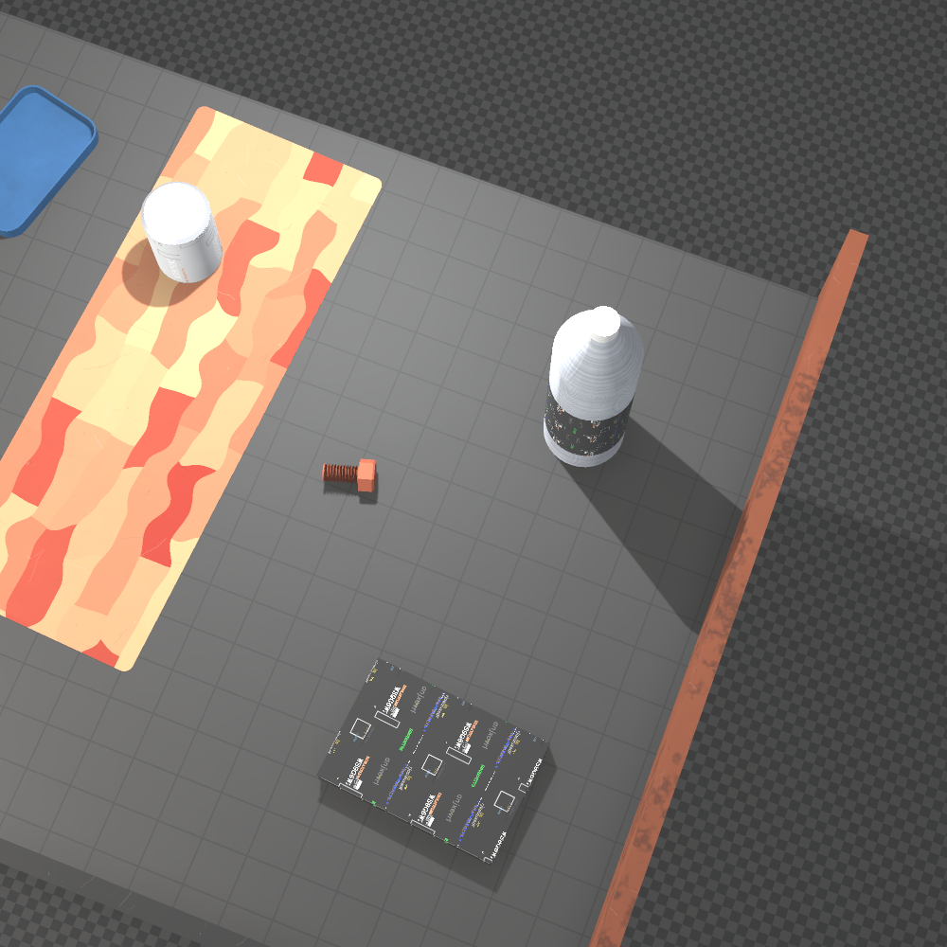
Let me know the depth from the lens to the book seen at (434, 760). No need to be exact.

about 6 ft

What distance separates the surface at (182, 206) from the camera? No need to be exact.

about 6 ft

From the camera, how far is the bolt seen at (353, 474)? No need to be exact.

about 6 ft

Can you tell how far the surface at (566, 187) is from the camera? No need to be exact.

about 10 ft

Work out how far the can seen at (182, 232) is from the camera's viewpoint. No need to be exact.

about 6 ft

